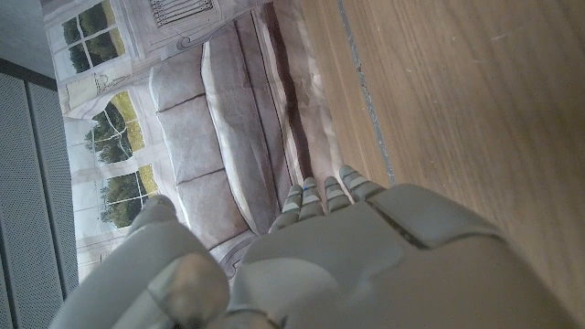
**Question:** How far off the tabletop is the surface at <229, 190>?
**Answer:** 30.9 centimeters

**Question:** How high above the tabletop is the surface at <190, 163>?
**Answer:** 39.8 centimeters

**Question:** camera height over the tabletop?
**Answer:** 12.5 centimeters

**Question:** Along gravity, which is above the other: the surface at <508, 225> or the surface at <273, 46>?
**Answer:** the surface at <273, 46>

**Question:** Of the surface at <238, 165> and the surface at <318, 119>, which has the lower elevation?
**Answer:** the surface at <318, 119>

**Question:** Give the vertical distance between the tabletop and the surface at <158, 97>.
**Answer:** 43.6 centimeters

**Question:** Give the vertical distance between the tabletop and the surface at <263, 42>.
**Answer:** 13.0 centimeters

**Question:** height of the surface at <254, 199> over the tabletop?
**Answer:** 25.5 centimeters

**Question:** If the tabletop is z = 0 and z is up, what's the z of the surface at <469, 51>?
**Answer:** 0.0 centimeters

